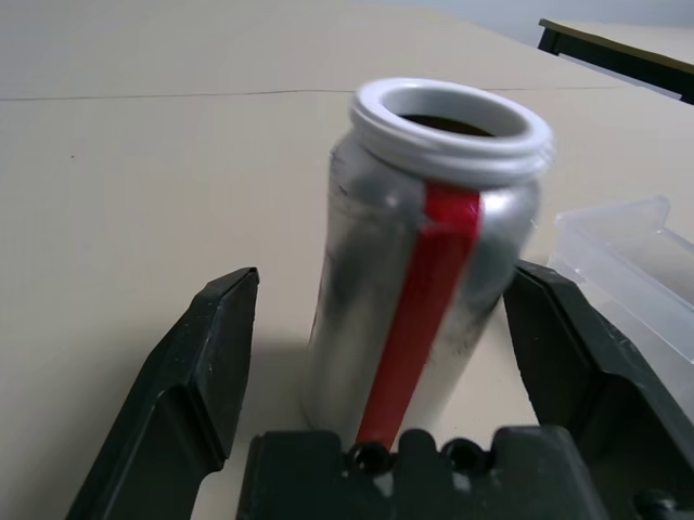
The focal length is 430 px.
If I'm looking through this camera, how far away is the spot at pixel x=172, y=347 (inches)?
3.3 inches.
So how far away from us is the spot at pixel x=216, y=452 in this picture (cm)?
8.8 centimeters.
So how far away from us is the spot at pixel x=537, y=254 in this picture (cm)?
26.4 centimeters.
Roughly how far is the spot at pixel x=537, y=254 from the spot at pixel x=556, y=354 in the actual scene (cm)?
19.1 centimeters.
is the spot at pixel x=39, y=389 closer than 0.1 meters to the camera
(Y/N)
N.
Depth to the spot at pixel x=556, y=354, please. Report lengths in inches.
3.5 inches.
